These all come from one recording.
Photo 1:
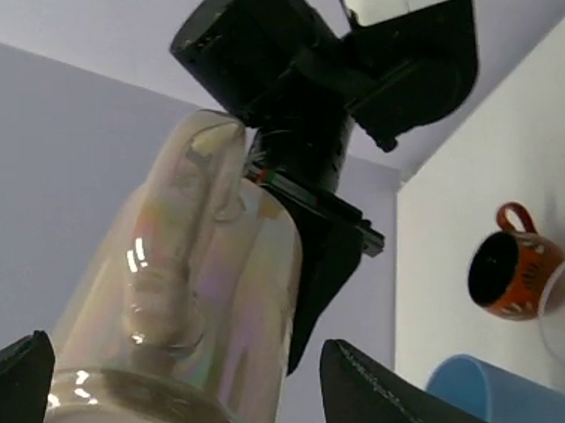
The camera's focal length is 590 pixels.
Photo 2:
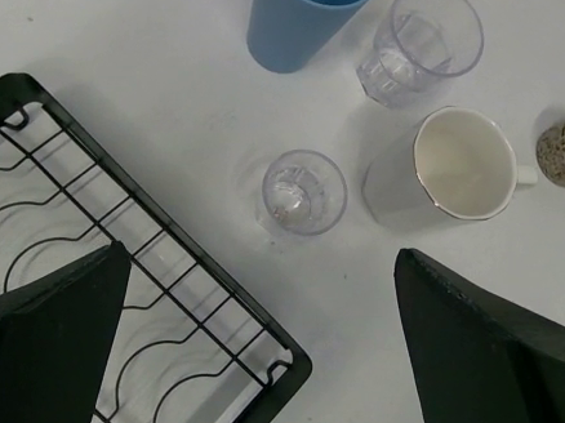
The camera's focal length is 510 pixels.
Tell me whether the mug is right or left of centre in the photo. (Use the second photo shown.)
right
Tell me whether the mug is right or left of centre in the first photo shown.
left
